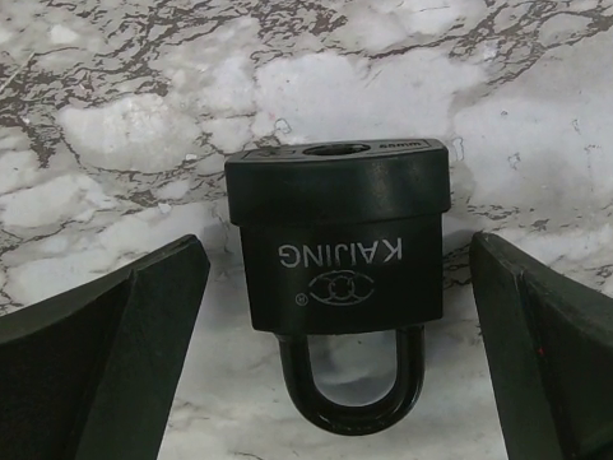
> Which object has less sideways clearance from the picture's right border, the black padlock located at x=338, y=219 or the marble located at x=558, y=23?
The marble.
> Suppose the photo fades out column by column, beginning on the left. Is the marble located at x=558, y=23 gone before the middle of the picture?
No.
